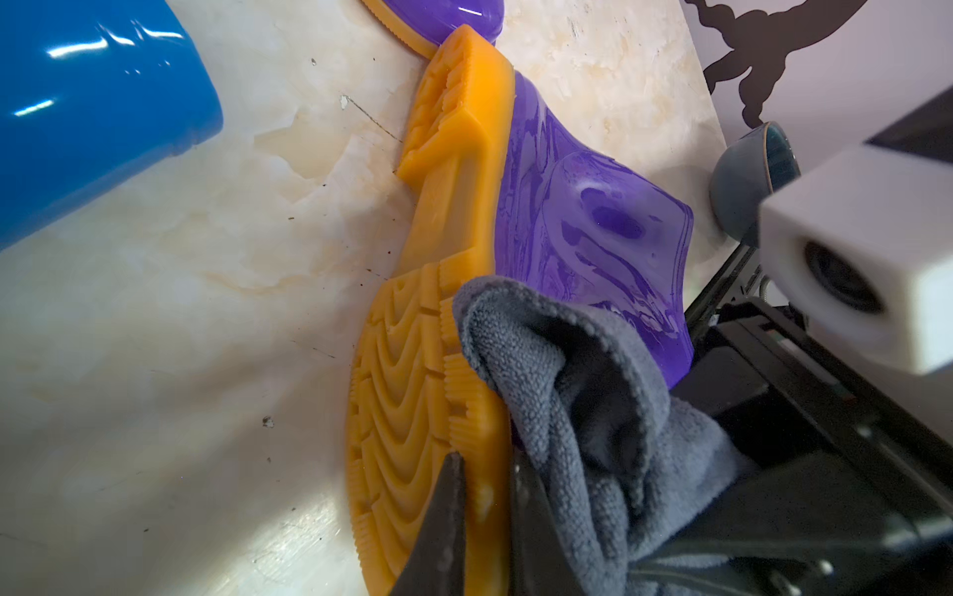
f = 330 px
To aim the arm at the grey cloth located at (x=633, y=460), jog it 3.9 cm right and 1.3 cm up.
